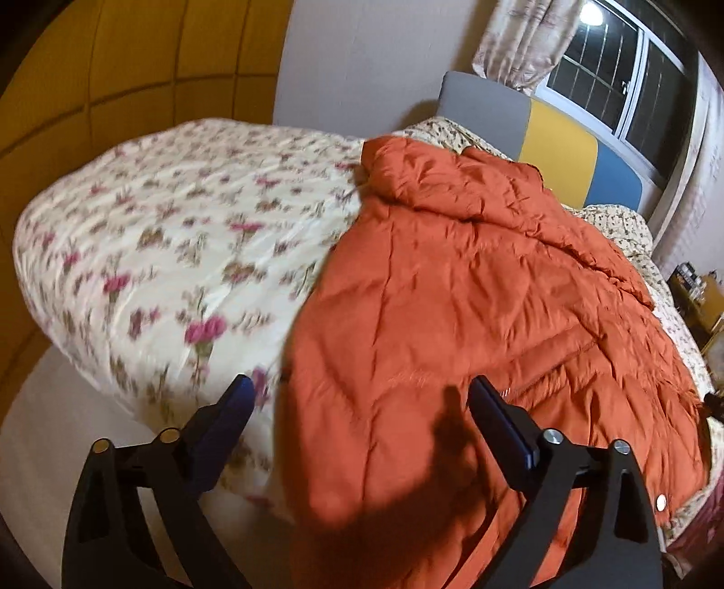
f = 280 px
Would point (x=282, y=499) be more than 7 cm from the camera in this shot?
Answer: Yes.
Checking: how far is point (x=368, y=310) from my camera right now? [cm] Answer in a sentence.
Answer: The distance from the camera to point (x=368, y=310) is 15.6 cm.
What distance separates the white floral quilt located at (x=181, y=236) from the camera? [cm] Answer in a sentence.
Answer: The camera sees the white floral quilt located at (x=181, y=236) at a depth of 19.7 cm.
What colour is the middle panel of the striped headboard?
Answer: Yellow
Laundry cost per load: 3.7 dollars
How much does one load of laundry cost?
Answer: 3.7 dollars
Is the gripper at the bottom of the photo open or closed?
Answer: Open
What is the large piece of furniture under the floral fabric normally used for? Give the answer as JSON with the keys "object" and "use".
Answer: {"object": "bed", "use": "sleeping"}
